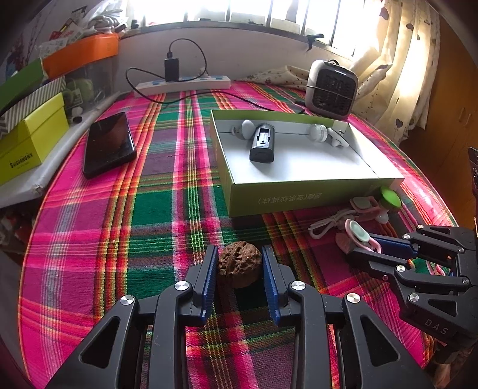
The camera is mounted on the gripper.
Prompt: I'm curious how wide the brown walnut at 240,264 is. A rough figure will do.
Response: 28 millimeters

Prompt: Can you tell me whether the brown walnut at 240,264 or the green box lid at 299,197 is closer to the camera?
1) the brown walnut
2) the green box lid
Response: 1

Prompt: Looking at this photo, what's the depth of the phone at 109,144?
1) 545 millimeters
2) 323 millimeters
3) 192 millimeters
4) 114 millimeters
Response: 3

